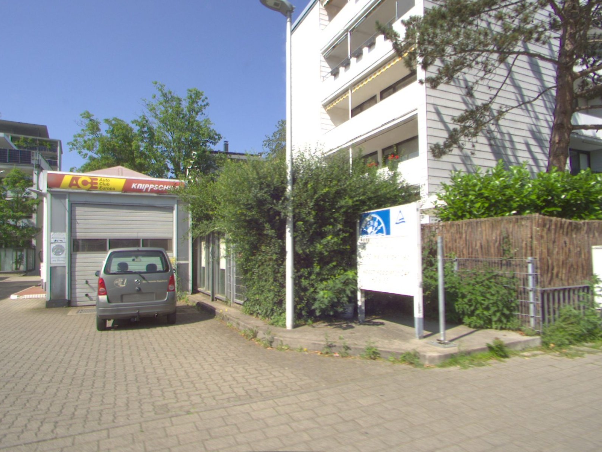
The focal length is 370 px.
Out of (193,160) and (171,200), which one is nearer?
(171,200)

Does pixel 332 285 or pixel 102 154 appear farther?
pixel 102 154

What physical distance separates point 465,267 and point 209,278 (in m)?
7.44

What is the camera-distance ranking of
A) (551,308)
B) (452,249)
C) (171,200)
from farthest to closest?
(171,200) > (452,249) > (551,308)

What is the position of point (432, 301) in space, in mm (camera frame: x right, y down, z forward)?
(2434, 1359, 7013)

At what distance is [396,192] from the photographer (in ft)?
24.7

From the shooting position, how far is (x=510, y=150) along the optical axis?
14.7 metres

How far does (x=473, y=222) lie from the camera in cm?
660

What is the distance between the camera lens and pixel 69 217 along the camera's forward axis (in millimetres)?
10714

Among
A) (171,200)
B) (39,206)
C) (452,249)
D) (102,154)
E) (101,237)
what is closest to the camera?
(452,249)

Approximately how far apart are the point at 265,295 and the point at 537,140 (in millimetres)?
13930

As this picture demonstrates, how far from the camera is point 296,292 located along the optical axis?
255 inches

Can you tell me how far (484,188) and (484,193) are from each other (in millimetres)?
118

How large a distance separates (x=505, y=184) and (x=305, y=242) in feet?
11.8

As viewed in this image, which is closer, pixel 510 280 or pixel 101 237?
pixel 510 280

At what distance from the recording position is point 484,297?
241 inches

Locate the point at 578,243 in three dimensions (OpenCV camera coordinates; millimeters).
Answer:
(4396, 269, 6142)

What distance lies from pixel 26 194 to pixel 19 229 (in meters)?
5.21

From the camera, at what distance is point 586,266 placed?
6.27 metres

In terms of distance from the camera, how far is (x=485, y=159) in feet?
46.0

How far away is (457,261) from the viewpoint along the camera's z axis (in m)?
6.89

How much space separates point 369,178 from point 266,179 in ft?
6.30

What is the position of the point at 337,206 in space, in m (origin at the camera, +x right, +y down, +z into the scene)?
(0.62, -0.31, 6.40)
